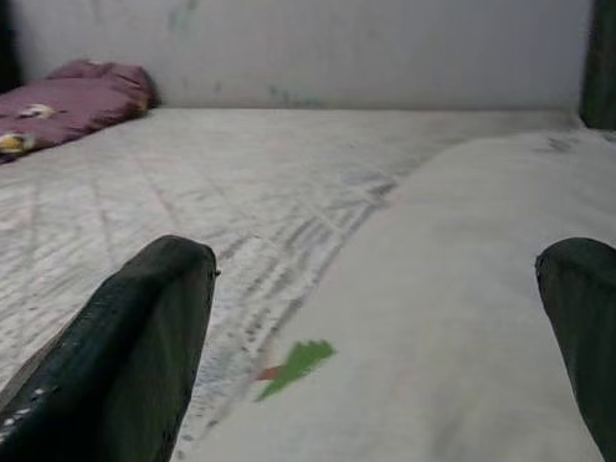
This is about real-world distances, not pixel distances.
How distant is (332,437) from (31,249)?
657 mm

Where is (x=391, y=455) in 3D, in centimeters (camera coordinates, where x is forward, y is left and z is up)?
(17.2, -2.9, -7.6)

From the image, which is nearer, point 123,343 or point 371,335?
point 123,343

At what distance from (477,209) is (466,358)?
0.133 m

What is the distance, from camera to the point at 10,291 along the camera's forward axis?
608 millimetres

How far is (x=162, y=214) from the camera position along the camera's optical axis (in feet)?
2.621

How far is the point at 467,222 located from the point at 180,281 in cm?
23.4

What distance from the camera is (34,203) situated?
2.934 feet

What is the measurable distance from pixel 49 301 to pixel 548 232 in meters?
0.522

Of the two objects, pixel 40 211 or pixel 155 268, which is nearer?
pixel 155 268

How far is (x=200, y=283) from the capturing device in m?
0.098

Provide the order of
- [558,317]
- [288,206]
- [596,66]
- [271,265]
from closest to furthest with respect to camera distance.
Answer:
[558,317]
[271,265]
[288,206]
[596,66]

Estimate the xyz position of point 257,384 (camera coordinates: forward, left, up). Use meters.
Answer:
(0.268, 0.026, -0.080)

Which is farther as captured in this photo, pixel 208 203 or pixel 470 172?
pixel 208 203

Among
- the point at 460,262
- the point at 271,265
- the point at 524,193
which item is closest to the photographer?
the point at 460,262

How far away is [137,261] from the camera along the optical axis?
3.35 inches

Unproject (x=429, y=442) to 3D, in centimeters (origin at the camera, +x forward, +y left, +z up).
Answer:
(16.7, -4.0, -7.0)

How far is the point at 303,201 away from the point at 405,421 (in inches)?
24.71

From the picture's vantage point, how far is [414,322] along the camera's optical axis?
226 millimetres

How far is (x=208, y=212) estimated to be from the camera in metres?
0.790

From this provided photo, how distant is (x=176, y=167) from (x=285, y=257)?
493mm

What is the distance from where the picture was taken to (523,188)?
0.327m

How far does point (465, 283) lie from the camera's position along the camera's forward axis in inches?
9.56
